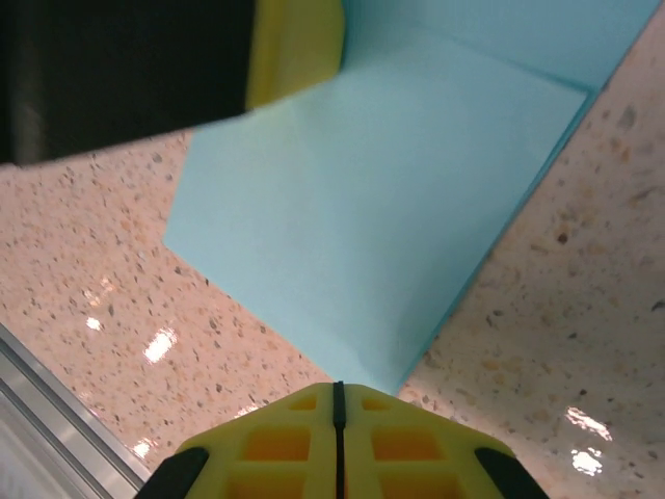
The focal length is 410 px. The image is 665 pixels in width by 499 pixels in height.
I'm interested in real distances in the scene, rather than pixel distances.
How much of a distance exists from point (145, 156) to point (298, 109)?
0.065 m

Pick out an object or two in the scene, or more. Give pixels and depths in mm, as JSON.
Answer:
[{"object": "table", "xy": [155, 348], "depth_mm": 162}]

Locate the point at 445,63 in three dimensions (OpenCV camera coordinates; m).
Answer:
(0.025, -0.043, 0.091)

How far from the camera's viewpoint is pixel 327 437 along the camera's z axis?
0.216 feet

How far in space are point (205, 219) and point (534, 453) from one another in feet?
0.380

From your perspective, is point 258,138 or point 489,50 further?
point 258,138

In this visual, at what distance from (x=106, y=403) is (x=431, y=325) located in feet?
0.535

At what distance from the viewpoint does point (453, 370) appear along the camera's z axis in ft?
0.344

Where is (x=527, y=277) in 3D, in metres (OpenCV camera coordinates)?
(0.044, 0.005, 0.092)

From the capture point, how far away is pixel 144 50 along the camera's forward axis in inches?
2.37

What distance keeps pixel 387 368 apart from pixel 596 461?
0.053m

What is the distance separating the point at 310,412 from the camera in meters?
0.075

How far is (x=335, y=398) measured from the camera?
0.080 m

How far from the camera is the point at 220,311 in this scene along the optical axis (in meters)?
0.140

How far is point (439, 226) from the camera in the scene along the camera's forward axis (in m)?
0.099

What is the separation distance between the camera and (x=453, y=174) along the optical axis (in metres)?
0.095

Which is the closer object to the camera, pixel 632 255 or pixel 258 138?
pixel 632 255

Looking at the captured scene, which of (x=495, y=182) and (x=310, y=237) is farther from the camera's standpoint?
(x=310, y=237)
